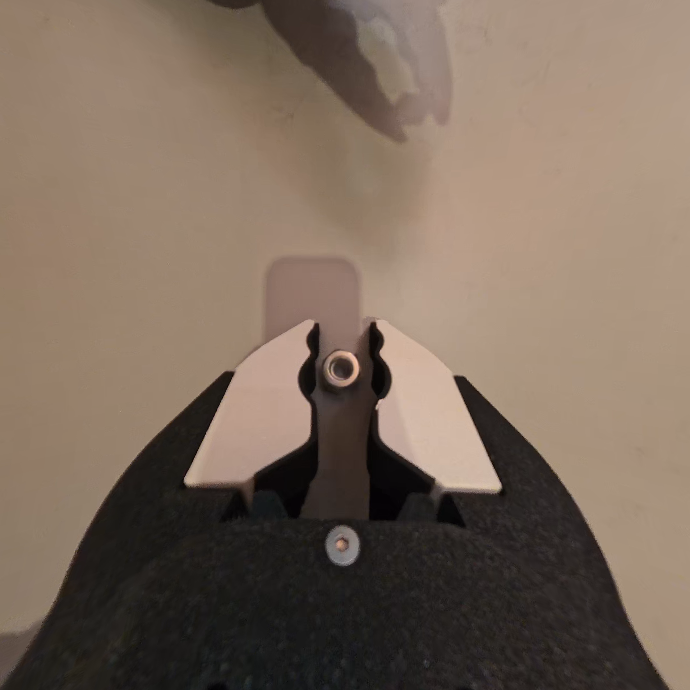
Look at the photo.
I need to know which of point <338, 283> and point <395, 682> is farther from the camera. point <338, 283>
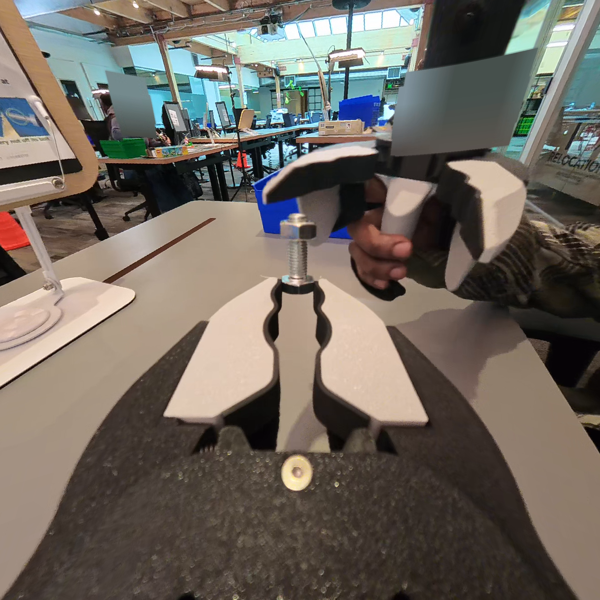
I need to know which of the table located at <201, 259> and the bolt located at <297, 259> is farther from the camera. the table
